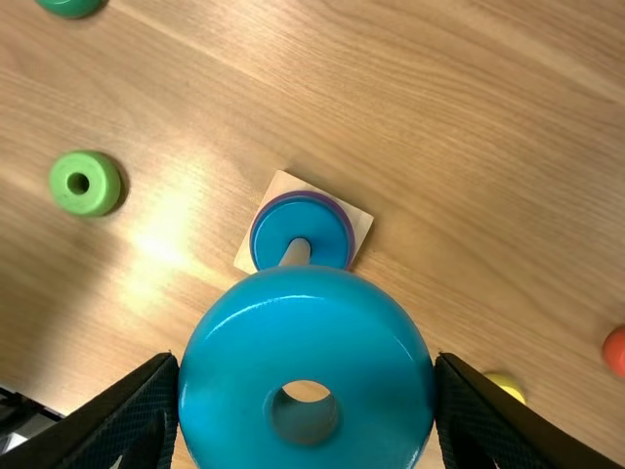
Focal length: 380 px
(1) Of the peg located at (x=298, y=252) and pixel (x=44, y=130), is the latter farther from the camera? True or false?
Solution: true
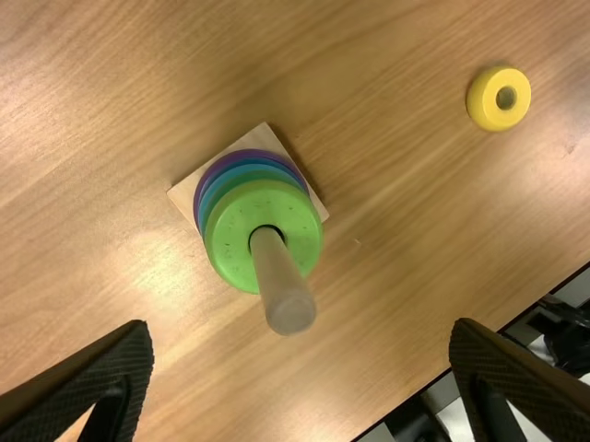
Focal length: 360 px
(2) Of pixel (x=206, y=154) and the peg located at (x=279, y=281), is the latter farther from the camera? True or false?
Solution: false
